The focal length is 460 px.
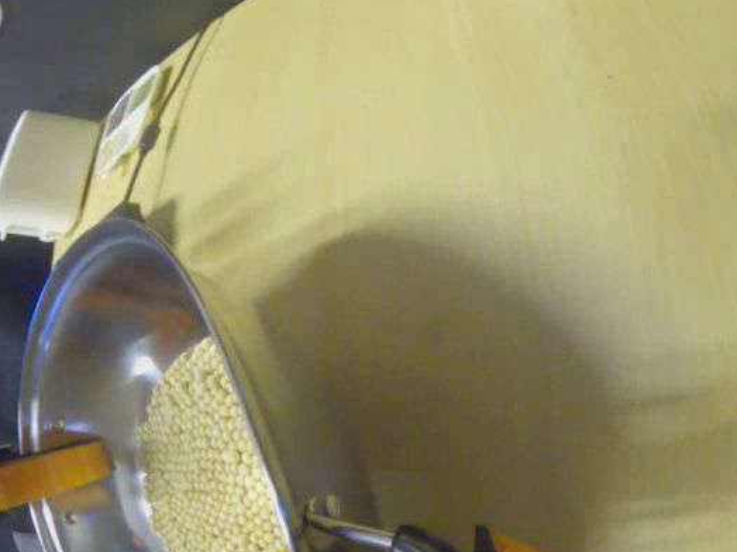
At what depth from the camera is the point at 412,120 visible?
0.27 m

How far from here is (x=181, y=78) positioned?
510 mm

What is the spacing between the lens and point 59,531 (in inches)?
8.70

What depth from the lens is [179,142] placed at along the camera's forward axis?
0.46 m

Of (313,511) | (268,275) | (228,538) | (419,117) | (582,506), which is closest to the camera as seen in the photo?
(313,511)

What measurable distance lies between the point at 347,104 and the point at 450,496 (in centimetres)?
29.7

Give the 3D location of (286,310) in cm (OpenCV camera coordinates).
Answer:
(-5.5, 2.5, 29.9)

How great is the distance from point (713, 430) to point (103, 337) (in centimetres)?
34.2

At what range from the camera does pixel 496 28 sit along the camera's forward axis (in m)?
0.25

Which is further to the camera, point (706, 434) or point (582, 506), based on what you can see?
point (582, 506)

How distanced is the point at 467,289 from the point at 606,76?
0.16 meters

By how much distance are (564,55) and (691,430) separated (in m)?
0.23

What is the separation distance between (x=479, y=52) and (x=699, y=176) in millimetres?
161

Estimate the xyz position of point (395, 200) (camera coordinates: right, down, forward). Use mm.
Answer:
(15, -51, 265)

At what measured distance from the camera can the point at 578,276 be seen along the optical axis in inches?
7.63

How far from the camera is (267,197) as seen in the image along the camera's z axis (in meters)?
0.34

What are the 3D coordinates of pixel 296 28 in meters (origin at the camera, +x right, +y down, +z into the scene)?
(-0.074, -0.280, 0.379)

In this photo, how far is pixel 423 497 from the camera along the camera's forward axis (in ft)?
0.70

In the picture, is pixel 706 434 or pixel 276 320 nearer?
pixel 706 434

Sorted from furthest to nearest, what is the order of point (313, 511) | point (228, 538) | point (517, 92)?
1. point (517, 92)
2. point (228, 538)
3. point (313, 511)

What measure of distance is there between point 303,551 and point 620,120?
0.804 ft

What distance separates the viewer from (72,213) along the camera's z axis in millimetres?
635

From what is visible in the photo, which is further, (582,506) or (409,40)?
(409,40)
